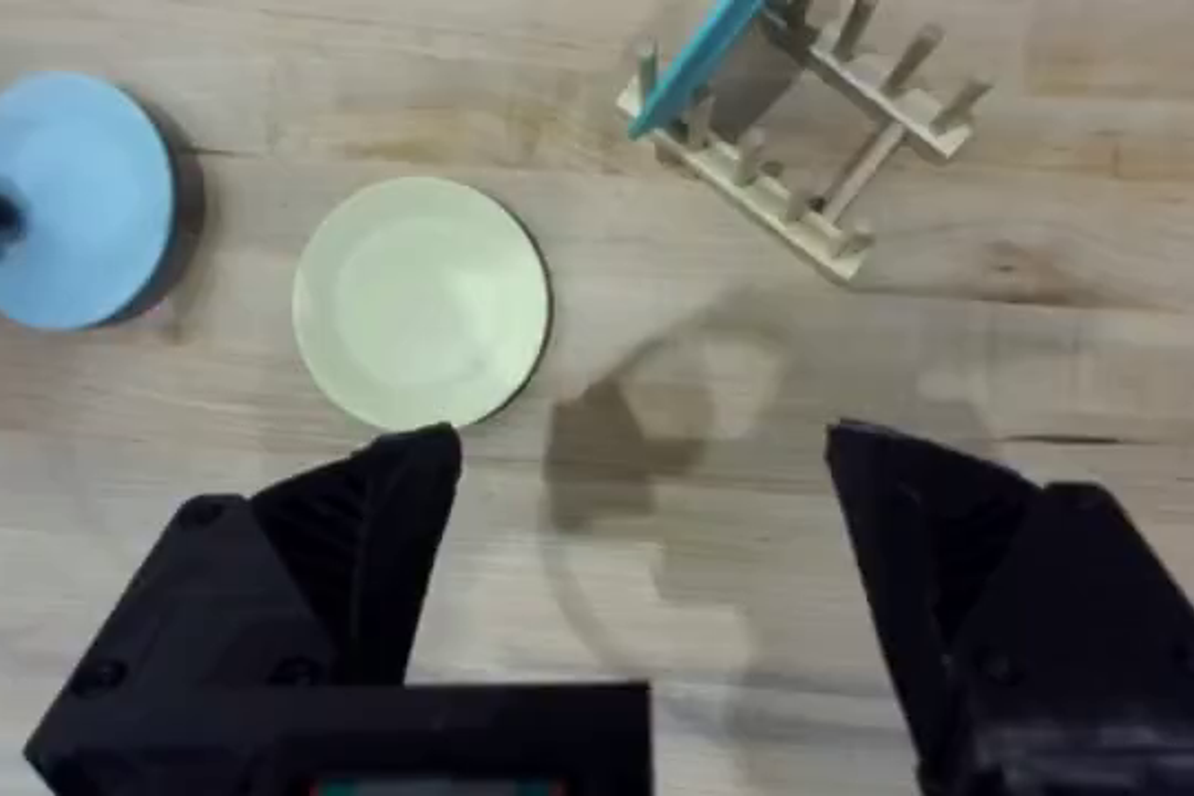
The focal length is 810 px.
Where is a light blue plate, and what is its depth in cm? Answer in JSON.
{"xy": [65, 147], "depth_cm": 36.7}
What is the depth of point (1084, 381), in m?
0.352
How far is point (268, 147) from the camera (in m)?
0.370
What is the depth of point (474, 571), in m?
0.368
